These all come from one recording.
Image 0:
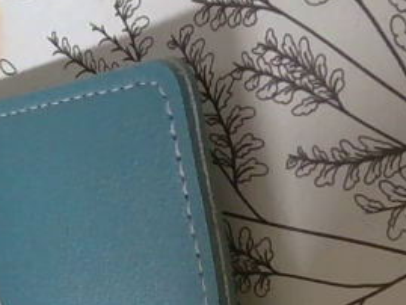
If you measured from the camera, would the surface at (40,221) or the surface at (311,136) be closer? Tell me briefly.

The nearer one is the surface at (311,136).

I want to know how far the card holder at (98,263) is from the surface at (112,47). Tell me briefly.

I get 0.038 m.

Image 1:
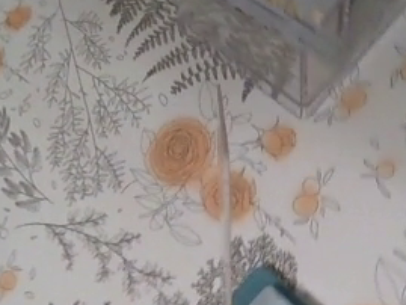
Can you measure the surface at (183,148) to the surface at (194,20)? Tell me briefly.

The distance is about 0.073 m.

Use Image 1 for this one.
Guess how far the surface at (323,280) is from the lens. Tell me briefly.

The surface at (323,280) sits about 0.277 m away.

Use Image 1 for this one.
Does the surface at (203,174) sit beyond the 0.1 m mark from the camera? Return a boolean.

true

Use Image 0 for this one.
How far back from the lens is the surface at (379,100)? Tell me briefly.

0.080 m.

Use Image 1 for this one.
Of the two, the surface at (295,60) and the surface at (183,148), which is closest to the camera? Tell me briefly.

The surface at (295,60) is nearer.

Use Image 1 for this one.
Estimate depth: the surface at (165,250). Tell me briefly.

0.316 m, roughly.

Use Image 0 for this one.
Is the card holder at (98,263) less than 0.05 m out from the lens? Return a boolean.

false

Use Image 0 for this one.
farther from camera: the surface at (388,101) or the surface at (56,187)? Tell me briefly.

That would be the surface at (56,187).

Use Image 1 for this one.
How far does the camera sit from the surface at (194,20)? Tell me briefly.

I'd estimate 0.342 m.

